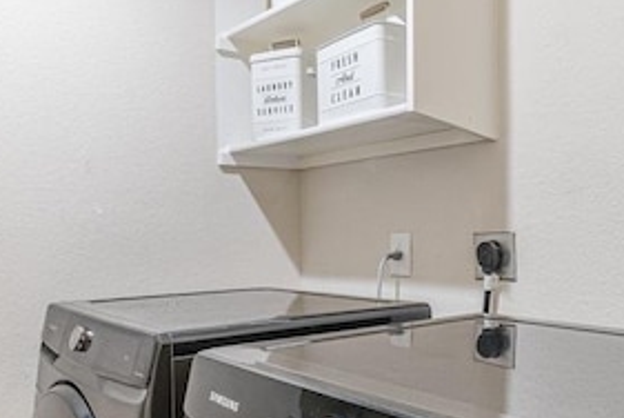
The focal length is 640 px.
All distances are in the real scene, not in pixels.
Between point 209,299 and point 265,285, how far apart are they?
364 millimetres

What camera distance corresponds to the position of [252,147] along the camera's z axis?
1.78 metres

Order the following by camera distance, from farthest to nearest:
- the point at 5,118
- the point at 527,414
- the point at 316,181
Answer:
the point at 316,181 > the point at 5,118 > the point at 527,414

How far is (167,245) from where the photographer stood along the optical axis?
1.76 metres

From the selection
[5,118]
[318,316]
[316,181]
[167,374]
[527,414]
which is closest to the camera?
[527,414]

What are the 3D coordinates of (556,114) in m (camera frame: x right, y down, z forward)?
(0.51, -0.19, 1.37)

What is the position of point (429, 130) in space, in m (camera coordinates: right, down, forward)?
(0.27, -0.18, 1.51)

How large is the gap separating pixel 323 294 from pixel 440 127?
0.57 meters

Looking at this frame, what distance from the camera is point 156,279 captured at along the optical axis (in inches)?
68.1

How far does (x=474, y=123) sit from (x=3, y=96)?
111 centimetres

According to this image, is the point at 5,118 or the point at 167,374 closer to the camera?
the point at 167,374

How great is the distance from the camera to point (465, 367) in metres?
0.85

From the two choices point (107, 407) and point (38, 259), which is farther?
point (38, 259)

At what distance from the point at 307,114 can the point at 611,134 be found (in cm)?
75

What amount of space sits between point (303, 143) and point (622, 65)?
780 mm

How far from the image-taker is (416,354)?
0.95 metres

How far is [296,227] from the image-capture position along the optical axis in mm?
2037

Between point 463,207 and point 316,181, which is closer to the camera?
point 463,207

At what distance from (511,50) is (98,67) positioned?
1.02m

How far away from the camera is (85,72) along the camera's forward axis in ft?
5.40

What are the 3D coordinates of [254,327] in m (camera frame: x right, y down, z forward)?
(-0.11, 0.22, 1.15)

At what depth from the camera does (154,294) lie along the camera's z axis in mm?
1701

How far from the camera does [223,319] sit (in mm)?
1221
